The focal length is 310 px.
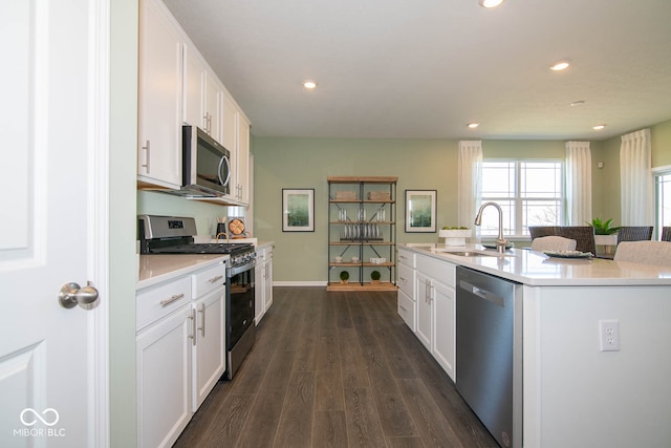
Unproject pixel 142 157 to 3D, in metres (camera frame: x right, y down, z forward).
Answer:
(-1.02, -0.35, 1.66)

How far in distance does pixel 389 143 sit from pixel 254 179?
245cm

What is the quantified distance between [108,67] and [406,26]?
218cm

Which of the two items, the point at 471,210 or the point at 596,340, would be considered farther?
the point at 471,210

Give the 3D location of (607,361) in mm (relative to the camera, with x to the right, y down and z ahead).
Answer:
(1064, 537, 1229)

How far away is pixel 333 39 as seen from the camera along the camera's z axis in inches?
100

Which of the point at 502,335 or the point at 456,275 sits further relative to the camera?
the point at 456,275

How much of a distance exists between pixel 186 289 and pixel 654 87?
500 cm

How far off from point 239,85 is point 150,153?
6.60 feet

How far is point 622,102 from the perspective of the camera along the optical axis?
12.8 feet

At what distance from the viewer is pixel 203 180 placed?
229 cm

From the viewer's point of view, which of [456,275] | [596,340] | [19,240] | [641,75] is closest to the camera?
[19,240]

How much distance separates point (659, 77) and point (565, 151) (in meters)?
2.59

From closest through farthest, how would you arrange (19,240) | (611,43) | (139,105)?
(19,240)
(139,105)
(611,43)

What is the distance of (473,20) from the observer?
2.31 m

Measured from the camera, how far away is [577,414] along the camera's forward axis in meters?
1.23

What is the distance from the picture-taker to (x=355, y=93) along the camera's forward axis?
363 centimetres

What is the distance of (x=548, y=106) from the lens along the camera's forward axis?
402 centimetres

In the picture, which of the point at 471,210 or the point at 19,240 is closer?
the point at 19,240

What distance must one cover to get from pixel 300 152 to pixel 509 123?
10.9ft

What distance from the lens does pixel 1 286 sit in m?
0.61

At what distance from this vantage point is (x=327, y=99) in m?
3.79

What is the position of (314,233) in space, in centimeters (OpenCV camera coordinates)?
(-38, 16, 549)
